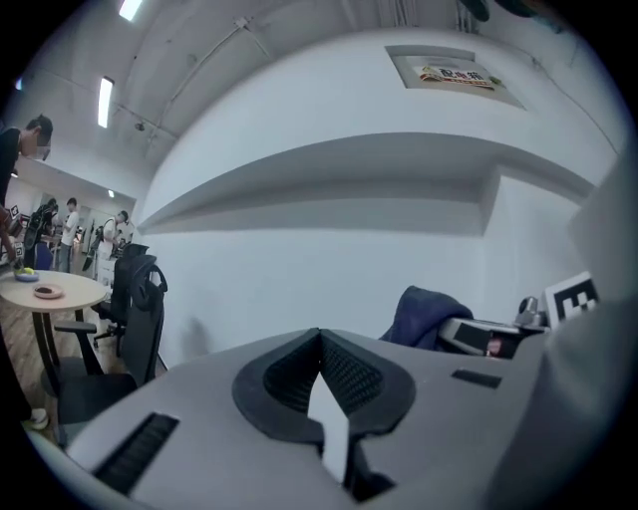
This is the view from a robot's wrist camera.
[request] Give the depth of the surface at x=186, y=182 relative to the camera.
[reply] It's about 617 mm away.
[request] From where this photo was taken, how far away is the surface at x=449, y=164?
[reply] Maybe 247 mm.
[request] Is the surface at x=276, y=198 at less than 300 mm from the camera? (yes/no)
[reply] No
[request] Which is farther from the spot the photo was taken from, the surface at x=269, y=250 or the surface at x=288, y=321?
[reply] The surface at x=269, y=250 sits farther back.
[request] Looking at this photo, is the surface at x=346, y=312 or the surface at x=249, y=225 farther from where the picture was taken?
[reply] The surface at x=249, y=225 is more distant.
